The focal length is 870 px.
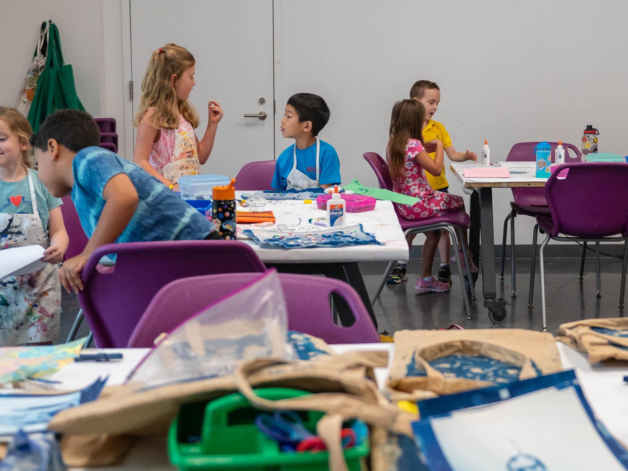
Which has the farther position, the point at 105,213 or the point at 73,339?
the point at 73,339

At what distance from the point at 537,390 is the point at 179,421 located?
0.47 meters

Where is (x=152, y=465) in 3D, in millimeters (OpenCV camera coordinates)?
(-198, 284, 1103)

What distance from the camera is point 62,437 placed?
1161mm

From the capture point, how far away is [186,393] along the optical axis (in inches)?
40.5

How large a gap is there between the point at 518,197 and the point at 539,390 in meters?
4.32

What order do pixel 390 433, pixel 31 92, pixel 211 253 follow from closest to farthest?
1. pixel 390 433
2. pixel 211 253
3. pixel 31 92

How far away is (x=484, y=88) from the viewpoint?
599cm

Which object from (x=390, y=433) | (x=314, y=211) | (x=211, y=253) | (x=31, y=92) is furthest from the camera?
(x=31, y=92)

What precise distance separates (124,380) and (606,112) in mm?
5237

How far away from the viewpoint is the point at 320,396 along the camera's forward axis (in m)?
1.03

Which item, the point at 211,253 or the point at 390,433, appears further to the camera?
the point at 211,253

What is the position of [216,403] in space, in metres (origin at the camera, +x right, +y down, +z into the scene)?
(-0.11, 0.19, 1.00)

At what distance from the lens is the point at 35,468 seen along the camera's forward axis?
1.03m

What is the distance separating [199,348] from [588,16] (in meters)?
5.36

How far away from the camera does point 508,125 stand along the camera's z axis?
603cm

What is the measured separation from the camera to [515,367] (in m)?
1.33

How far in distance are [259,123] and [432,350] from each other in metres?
4.81

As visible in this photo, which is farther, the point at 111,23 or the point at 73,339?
the point at 111,23

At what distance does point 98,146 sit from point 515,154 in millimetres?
3640

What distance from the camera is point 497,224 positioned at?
617cm

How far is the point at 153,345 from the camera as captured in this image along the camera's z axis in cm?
169

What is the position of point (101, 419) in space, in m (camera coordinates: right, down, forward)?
(-0.25, 0.22, 1.07)
